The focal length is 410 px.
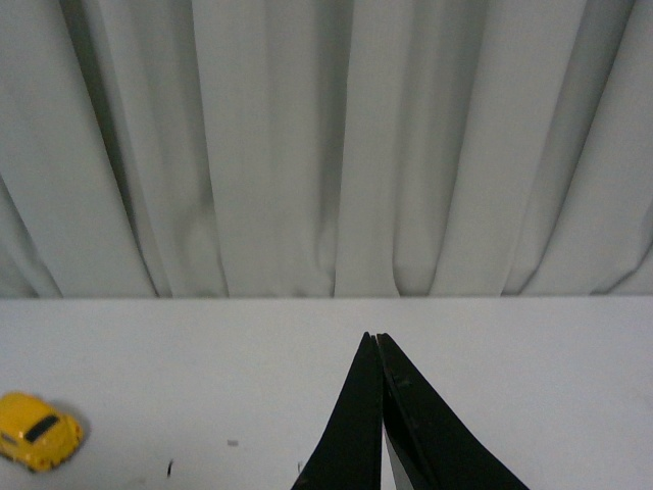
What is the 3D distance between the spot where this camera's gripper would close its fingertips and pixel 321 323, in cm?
41.3

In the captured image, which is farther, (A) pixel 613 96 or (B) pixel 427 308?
(B) pixel 427 308

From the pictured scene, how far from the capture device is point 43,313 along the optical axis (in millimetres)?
528

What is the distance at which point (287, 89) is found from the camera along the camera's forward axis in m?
0.380

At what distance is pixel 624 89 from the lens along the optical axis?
0.374 metres

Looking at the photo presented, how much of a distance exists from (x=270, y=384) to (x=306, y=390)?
0.127ft

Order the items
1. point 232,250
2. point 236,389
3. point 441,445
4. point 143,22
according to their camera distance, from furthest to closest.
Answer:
1. point 232,250
2. point 236,389
3. point 143,22
4. point 441,445

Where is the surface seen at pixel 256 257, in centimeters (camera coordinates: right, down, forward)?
(-8.7, 1.0, 50.2)

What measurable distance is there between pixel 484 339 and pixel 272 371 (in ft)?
0.817

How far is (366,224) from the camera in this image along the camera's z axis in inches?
18.04

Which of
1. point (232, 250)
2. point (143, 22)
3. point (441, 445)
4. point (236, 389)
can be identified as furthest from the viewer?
point (232, 250)

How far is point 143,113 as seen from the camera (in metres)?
0.394

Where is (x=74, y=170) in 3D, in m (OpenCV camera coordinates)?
(-0.272, -0.085, 0.435)

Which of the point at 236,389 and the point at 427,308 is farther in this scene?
the point at 427,308

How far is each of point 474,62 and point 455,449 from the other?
0.393m

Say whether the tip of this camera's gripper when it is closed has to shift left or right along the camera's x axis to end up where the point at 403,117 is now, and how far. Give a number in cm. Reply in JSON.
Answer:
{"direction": "right", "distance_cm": 6.6}

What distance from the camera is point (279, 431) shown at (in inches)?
14.82

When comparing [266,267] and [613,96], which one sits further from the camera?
[266,267]

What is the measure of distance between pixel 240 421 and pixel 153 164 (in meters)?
0.275

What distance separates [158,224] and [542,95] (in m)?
0.421

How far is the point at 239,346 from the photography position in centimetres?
47.3

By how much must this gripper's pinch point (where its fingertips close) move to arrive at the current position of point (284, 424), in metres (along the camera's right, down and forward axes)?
(-0.048, 0.142, 0.283)

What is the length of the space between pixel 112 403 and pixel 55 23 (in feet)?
1.188

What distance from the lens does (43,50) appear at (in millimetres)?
368

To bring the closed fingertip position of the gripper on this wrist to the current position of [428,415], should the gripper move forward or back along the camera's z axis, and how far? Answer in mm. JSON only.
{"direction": "back", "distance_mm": 31}

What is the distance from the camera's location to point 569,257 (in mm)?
494

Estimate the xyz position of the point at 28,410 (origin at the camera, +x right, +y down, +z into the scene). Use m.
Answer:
(-0.257, 0.138, 0.346)
